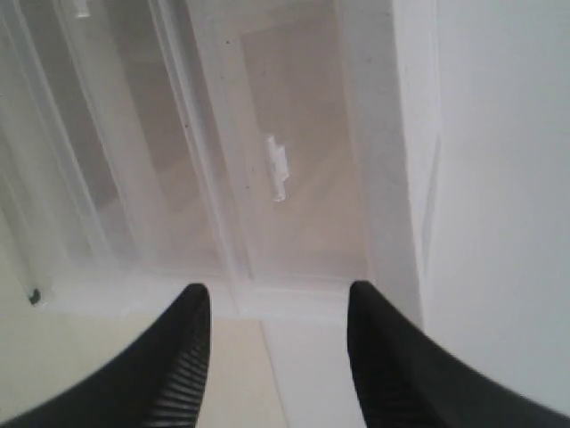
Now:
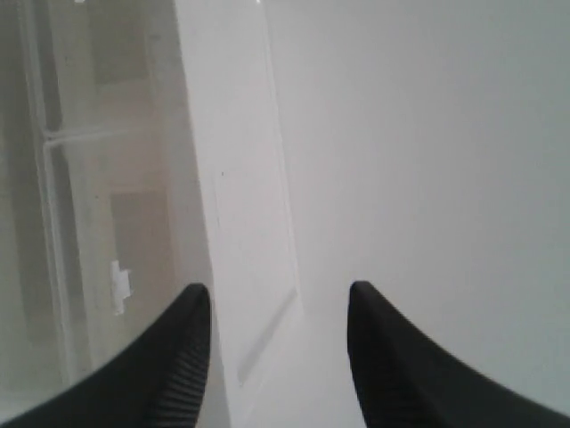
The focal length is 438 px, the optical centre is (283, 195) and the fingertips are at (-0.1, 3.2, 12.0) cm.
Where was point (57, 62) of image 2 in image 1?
out of view
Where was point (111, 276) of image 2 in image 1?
[268, 156]
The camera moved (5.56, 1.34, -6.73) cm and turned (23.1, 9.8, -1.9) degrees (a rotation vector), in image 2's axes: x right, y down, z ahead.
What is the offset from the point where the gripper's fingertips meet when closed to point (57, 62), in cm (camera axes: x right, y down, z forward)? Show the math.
Match in image 1: out of view, so can't triangulate
Estimated depth ≈ 25.7 cm
Right of the camera ≈ -13.1 cm
Down from the camera ≈ -7.7 cm
From the fingertips = (right, down, depth) − fingertips = (-13.1, -7.7, 25.7) − (-0.1, 3.2, 12.0) = (-13.0, -10.9, 13.7) cm
Would the fingertips close on that exact spot? no
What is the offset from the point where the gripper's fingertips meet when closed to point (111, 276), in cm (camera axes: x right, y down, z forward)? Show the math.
Match in image 1: (268, 156)
Lens distortion: small
With the camera's turn undone = (268, 156) rotated by (-23.1, -9.8, 1.9) degrees = (186, 337)
Disparity in x = 186 − 111 = 75 px
Pixels from centre = 186 − 283 = -97 px
Depth = (focal length × move right − pixels from centre × move ahead) ÷ disparity = (438 × 5.56 − (-97) × (-6.73)) ÷ 75 = (2435.28 − 652.81) ÷ 75 = 1782.47 ÷ 75 = 23.8 cm
Right of the camera = (x − centre x) × depth ÷ focal length = (111 − 283) × 23.8 ÷ 438 = -9.3 cm
Down from the camera = (y − centre y) × depth ÷ focal length = (276 − 195) × 23.8 ÷ 438 = 4.4 cm
From the fingertips = (right, down, depth) − fingertips = (-9.3, 4.4, 23.8) − (-0.1, 3.2, 12.0) = (-9.2, 1.2, 11.8) cm
Would the fingertips close on that exact spot? no
